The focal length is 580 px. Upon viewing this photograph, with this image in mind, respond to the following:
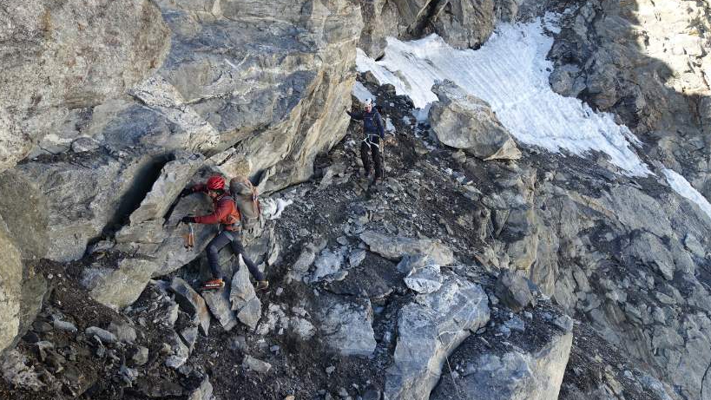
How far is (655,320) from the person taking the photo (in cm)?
1783

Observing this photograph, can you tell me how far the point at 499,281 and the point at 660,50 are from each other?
824 inches

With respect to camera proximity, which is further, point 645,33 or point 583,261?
point 645,33

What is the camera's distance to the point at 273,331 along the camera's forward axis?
373 inches

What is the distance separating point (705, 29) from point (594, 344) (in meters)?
20.7

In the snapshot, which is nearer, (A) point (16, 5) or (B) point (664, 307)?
(A) point (16, 5)

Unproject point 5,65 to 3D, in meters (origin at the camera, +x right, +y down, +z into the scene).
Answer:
(-3.10, -1.19, 5.20)

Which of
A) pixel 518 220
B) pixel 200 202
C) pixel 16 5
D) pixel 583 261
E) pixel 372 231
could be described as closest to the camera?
pixel 16 5

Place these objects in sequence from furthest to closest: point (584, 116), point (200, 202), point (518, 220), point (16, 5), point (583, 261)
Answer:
point (584, 116) > point (583, 261) > point (518, 220) > point (200, 202) > point (16, 5)

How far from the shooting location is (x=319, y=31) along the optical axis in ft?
41.6

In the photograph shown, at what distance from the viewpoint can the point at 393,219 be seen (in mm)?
12394

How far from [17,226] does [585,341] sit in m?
11.9

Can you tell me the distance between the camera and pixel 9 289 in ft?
18.1

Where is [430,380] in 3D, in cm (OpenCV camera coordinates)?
(120, 289, 927)

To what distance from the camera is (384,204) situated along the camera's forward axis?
41.7 ft

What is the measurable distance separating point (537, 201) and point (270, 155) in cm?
1105

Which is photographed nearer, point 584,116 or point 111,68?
point 111,68

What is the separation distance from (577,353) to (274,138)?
7853 mm

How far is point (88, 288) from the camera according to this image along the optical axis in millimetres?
7857

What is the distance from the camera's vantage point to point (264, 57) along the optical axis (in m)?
11.4

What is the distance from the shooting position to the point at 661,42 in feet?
87.0

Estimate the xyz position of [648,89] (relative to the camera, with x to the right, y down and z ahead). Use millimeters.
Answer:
(13444, -5051, 26172)

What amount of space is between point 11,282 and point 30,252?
1.47m
